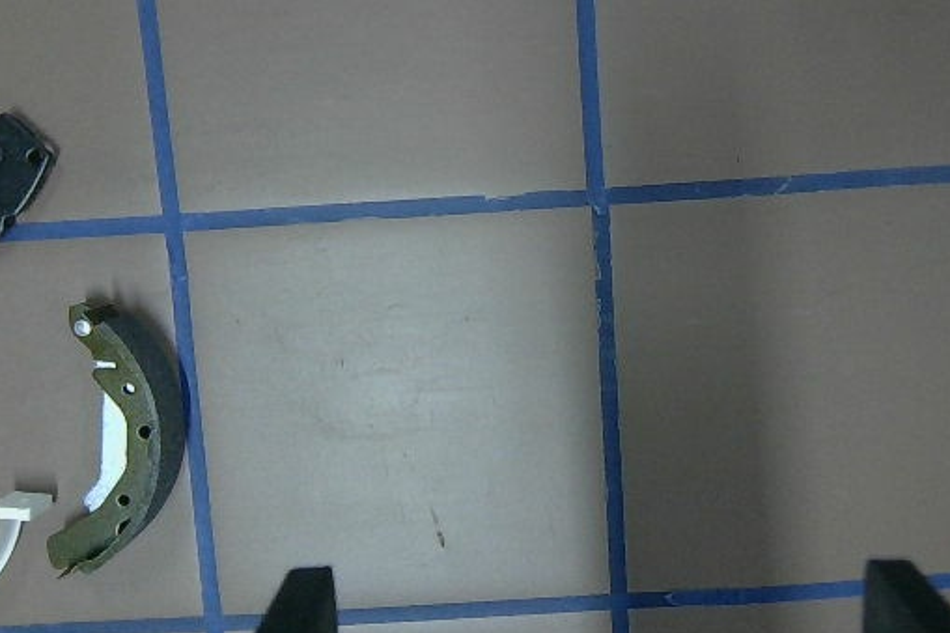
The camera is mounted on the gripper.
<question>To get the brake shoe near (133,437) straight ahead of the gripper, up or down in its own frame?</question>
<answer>down</answer>
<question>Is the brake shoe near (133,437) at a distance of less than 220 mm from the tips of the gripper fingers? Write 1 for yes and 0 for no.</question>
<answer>0</answer>
